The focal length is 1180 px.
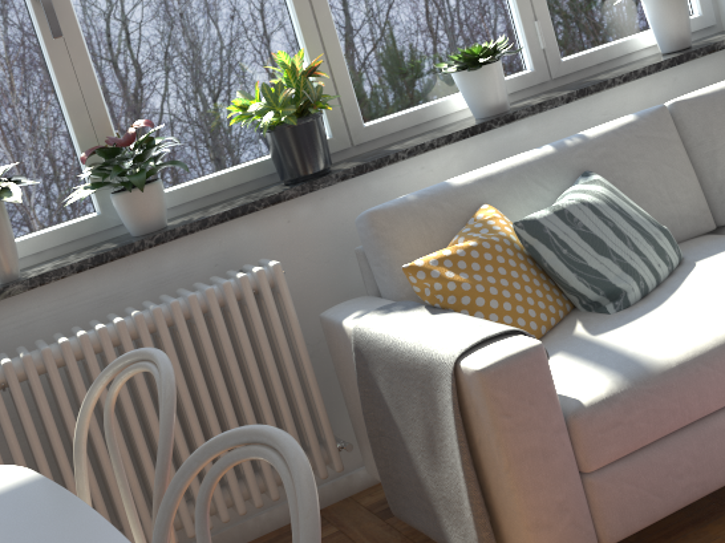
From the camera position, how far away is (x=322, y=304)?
11.4 feet

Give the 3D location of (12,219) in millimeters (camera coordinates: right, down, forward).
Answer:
(-1003, -149, 3371)

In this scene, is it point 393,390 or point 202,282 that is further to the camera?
point 202,282

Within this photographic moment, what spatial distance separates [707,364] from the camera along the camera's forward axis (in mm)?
2615

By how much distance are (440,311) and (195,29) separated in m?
1.26

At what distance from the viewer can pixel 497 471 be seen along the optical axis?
8.19 feet

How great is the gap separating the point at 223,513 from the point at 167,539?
173cm

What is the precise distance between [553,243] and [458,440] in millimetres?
694

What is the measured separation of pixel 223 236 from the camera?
3348 mm

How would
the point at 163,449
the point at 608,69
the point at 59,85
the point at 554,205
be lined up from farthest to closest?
the point at 608,69, the point at 59,85, the point at 554,205, the point at 163,449

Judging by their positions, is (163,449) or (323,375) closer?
(163,449)

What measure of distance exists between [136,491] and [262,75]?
1322 mm

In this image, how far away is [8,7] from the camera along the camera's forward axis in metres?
3.31

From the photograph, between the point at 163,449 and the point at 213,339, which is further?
the point at 213,339

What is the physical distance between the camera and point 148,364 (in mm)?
1927

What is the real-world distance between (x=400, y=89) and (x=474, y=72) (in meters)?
0.27

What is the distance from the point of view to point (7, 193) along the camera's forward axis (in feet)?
10.0

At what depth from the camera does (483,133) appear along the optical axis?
11.9ft

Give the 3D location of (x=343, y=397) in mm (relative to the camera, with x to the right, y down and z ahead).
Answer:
(-57, 376, 3531)

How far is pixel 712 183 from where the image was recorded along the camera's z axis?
3.52 m

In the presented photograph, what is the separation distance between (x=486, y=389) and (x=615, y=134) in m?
1.28

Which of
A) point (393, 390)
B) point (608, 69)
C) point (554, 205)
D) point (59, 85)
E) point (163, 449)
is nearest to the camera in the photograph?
point (163, 449)

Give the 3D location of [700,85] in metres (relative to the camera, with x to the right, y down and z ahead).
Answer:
(1.13, -0.62, 3.93)
